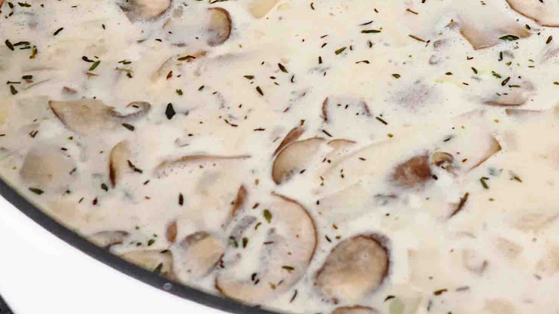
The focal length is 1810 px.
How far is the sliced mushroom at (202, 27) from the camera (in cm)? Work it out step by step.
Opposite edges: (163, 27), (232, 27)
Actual size ≈ 2.9 cm
Apparent size = 232 - 163 = 69 px
Distance = focal length × actual size / apparent size = 1810 × 2.9 / 69 = 76.1 cm
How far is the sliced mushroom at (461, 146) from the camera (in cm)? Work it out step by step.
Opposite edges: (435, 166), (489, 129)
Actual size ≈ 2.5 cm
Apparent size = √((489 - 435)² + (166 - 129)²) = 65 px
Distance = focal length × actual size / apparent size = 1810 × 2.5 / 65 = 69.6 cm
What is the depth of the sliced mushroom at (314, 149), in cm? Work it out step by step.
Opposite edges: (273, 182), (352, 141)
Actual size ≈ 3.4 cm
Apparent size = √((352 - 273)² + (182 - 141)²) = 89 px
Distance = focal length × actual size / apparent size = 1810 × 3.4 / 89 = 69.1 cm
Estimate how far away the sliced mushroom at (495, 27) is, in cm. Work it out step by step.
Opposite edges: (453, 18), (528, 34)
Actual size ≈ 3.2 cm
Apparent size = √((528 - 453)² + (34 - 18)²) = 77 px
Distance = focal length × actual size / apparent size = 1810 × 3.2 / 77 = 75.2 cm
